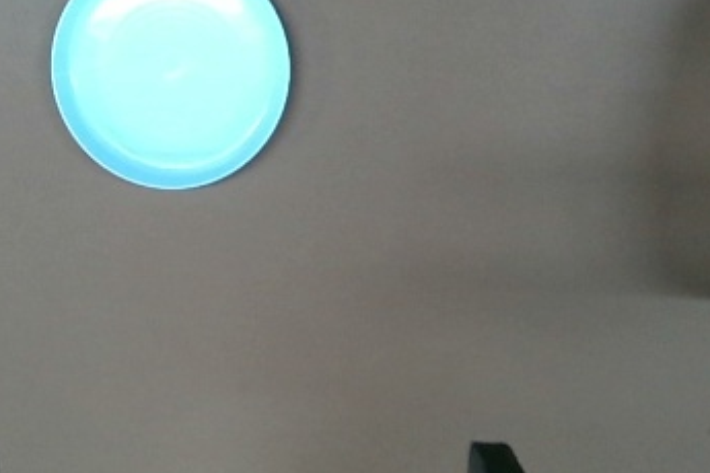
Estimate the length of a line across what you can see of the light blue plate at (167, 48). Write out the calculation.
Physical size ~ 18.3 cm
Opposite edges: (52, 67), (289, 67)
Size in the image = 289 - 52 = 237 px
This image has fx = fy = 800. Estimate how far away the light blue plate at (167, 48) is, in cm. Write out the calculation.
Depth = focal length * physical size / size in the image = 800 * 18.3 / 237 = 61.8 cm
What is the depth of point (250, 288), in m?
0.653
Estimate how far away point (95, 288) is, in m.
0.661
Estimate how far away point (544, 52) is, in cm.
60.9
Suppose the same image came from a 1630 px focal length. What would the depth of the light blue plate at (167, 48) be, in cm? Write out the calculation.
Depth = focal length * physical size / size in the image = 1630 * 18.3 / 237 = 125.9 cm
